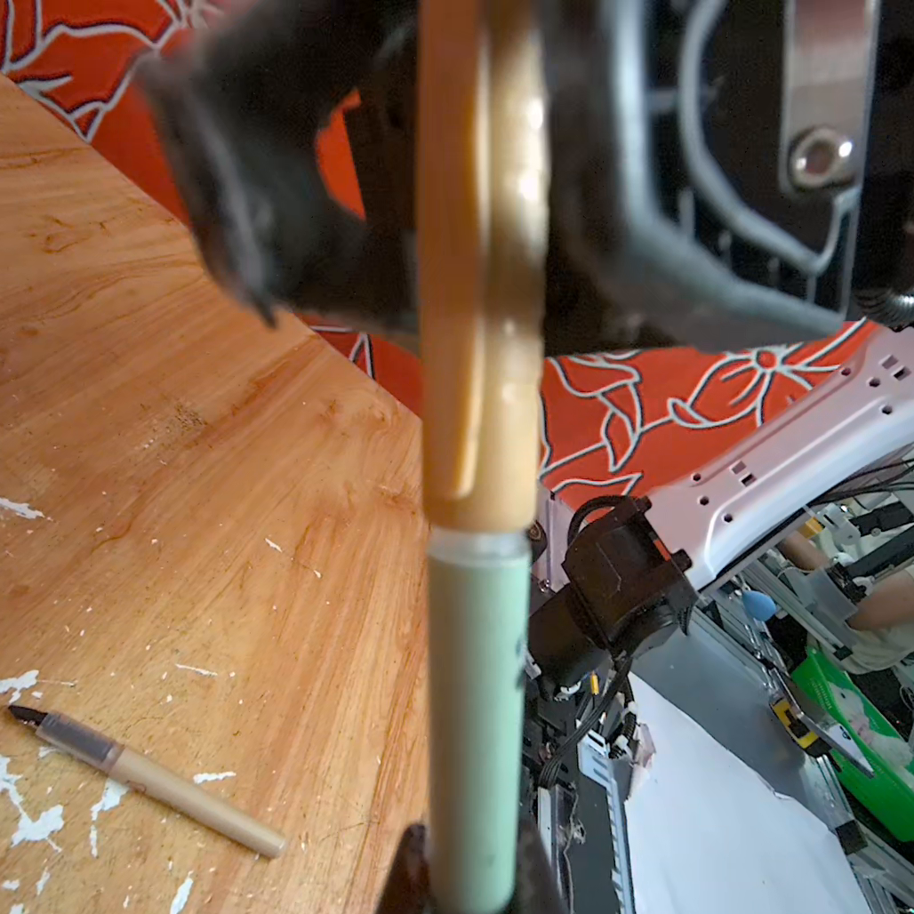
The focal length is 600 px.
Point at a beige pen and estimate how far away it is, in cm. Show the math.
Position in the image: (62, 731)
Edge pixels: (12, 705), (284, 848)
Size in pixels = √((284 − 12)² + (848 − 705)²) = 307 px
True size ≈ 12.3 cm
Depth = focal length × true size / size in pixels = 600 × 12.3 / 307 = 24.0 cm
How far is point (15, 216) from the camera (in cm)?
42.6
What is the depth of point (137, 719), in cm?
26.7
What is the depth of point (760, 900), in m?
0.495
